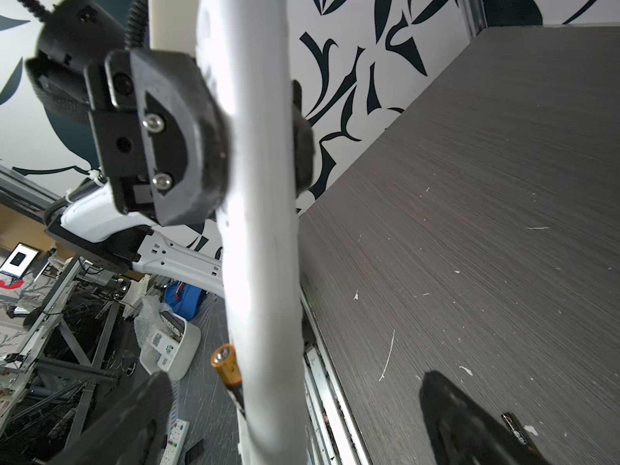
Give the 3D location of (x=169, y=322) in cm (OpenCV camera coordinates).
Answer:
(-44.4, 26.6, 79.7)

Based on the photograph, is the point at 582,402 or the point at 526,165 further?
the point at 526,165

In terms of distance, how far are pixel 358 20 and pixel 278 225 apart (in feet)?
2.396

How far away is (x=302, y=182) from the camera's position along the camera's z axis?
70 mm

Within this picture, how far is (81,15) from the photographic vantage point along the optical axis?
14.5cm

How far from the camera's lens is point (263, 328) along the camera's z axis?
0.242 ft

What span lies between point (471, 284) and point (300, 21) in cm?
60.2

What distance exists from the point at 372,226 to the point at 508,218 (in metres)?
0.235

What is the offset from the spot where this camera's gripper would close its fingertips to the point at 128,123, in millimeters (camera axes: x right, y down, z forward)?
(-73, -96, 16)

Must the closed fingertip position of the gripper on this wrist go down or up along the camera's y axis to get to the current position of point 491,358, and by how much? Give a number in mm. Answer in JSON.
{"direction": "down", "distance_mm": 102}

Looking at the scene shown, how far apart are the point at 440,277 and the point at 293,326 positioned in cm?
42.4

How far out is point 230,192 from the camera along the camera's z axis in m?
0.064

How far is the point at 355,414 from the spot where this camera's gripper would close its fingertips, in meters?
0.394

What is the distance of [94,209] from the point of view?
328mm

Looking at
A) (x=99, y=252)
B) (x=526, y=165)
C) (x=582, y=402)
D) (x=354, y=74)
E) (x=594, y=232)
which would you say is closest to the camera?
(x=582, y=402)

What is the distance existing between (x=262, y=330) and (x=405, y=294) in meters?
0.431

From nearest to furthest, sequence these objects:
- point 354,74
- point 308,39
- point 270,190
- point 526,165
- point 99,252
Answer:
point 270,190 < point 99,252 < point 526,165 < point 308,39 < point 354,74

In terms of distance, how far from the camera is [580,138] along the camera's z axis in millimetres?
412

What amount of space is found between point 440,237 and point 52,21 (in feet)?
1.677

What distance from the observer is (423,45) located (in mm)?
698

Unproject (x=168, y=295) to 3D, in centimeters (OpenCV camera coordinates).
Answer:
(-57.3, 23.8, 101.8)

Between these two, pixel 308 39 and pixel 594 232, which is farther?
pixel 308 39

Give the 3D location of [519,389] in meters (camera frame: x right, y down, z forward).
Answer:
(0.247, 0.173, 0.318)

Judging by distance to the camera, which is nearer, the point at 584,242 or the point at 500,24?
the point at 584,242

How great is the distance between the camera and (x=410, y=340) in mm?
417

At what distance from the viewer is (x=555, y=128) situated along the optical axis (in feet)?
1.446

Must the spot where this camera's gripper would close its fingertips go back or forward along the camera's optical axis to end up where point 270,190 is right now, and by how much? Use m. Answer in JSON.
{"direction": "back", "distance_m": 0.032}
